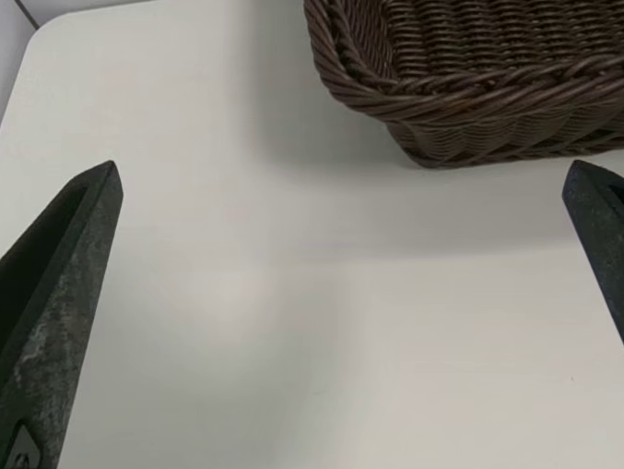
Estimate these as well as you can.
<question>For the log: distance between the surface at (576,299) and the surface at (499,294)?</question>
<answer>My estimate is 33 mm.</answer>
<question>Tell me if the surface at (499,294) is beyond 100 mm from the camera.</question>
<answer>Yes</answer>
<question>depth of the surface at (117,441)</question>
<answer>Approximately 274 mm.</answer>
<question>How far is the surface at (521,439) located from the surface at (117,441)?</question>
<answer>roughly 175 mm</answer>
